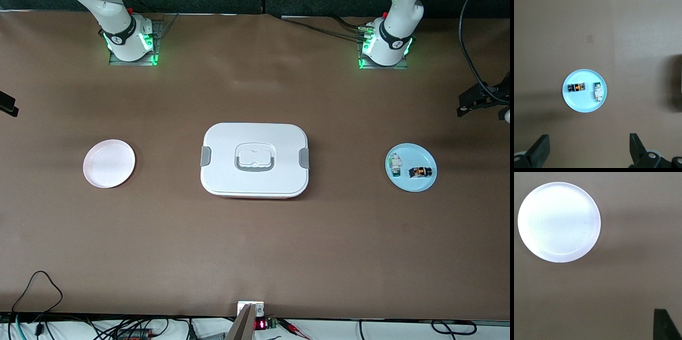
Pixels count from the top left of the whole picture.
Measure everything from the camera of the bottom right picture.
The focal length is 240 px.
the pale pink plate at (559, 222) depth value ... 0.56 m
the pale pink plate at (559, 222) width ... 0.19 m
